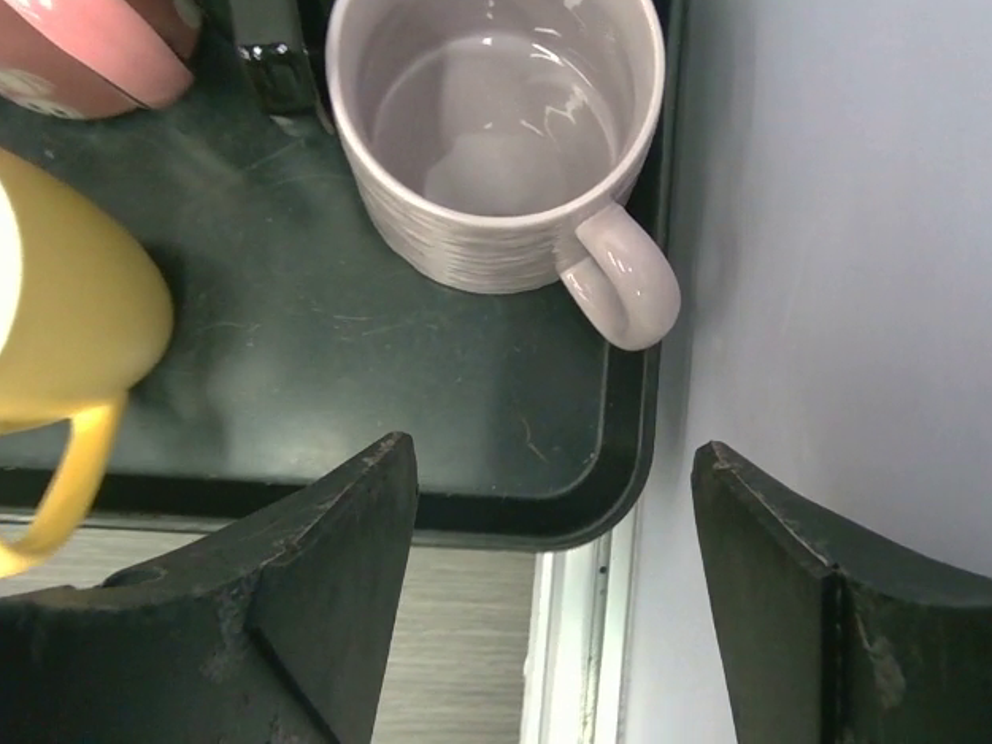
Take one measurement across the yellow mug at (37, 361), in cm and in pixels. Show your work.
True size ≈ 10.1 cm
Edge pixels: (37, 168), (37, 563)
Apparent size = 563 − 168 = 395 px
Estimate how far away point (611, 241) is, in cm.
19.6
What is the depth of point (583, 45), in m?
0.240
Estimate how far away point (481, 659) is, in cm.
26.1
